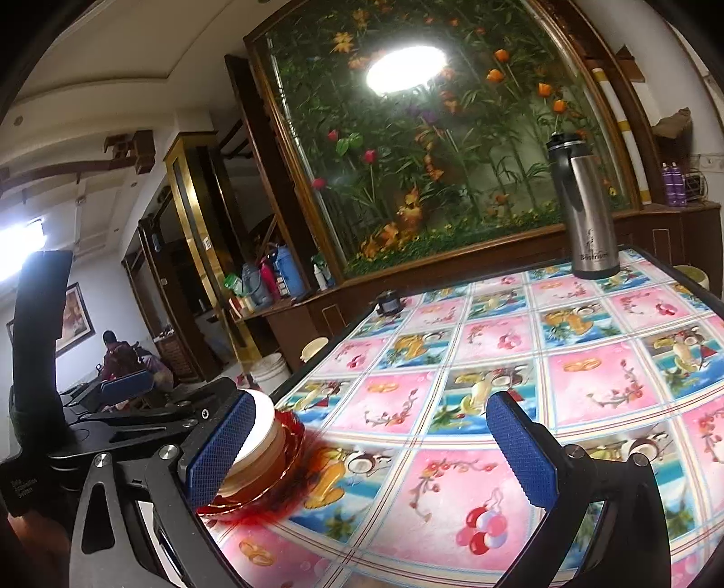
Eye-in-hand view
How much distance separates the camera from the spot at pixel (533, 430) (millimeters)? 77 mm.
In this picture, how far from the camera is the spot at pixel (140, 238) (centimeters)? 279.6 cm.
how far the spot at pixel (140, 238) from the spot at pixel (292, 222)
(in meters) 2.921 m.
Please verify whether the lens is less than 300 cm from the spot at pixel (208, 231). Yes.
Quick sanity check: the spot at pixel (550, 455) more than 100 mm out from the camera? No.
